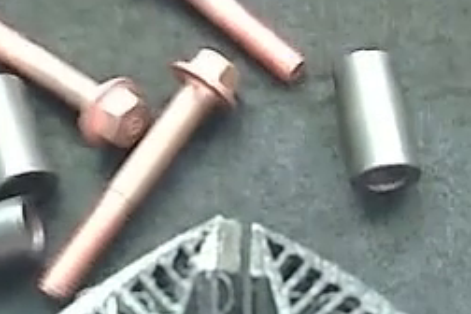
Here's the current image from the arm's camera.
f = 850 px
**Question:** If you measured straight from the copper bolts @ (215, 4) to the grey sleeves @ (372, 120) with a ruler, what would you get, in centimeters? Answer in a sentence.
**Answer:** The distance is about 6.3 cm.

**Question:** Hey, how wide's the grey sleeves @ (372, 120), in centimeters? Tell me briefly.
**Answer:** 1.7 cm wide.

**Question:** Depth estimate for the grey sleeves @ (372, 120), please. [centimeters] Tell me briefly.
**Answer:** 22.2 cm.

**Question:** Estimate how far from the lens the copper bolts @ (215, 4) is. [centimeters] Tell me briefly.
**Answer:** Looks like 25.4 cm.

**Question:** I'd like the real length of the grey sleeves @ (372, 120), please. [centimeters] Tell me briefly.
**Answer:** 4.0 cm or so.

